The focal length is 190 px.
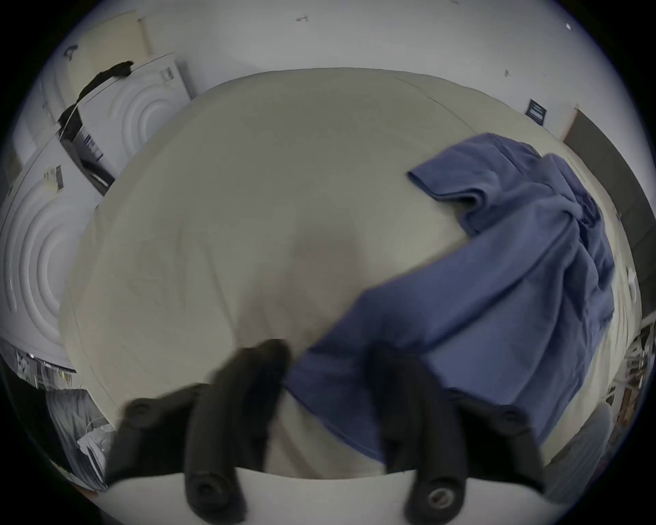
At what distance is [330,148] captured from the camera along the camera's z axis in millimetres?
186

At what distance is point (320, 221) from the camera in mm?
145

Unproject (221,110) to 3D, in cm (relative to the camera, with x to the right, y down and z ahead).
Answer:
(-24.9, -35.6, 31.2)

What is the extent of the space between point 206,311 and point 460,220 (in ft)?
0.700

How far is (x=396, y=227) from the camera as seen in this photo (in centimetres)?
13.9

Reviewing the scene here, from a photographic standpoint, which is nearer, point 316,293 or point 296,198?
point 316,293

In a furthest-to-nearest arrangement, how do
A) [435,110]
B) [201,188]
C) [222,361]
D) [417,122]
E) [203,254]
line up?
[435,110] → [417,122] → [201,188] → [203,254] → [222,361]

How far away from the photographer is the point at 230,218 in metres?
0.154

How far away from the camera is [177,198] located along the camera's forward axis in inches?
7.08

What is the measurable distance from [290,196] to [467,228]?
0.154 metres

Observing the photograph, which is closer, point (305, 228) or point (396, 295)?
point (396, 295)

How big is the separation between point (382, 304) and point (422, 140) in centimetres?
20.9

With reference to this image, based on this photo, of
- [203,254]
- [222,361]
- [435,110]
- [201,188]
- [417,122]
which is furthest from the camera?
[435,110]

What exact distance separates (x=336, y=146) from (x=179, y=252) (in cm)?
19.2

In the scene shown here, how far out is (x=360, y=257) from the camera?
130mm

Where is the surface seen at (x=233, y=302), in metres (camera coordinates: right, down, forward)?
(-0.066, 0.027, 0.122)

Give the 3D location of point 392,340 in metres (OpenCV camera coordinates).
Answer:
(0.039, 0.047, 0.107)

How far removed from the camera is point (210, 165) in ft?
0.653

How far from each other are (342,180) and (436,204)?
8.6 cm

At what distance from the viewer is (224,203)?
163mm

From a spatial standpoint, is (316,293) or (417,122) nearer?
(316,293)

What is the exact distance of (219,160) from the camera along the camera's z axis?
202mm

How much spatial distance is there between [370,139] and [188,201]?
0.716ft
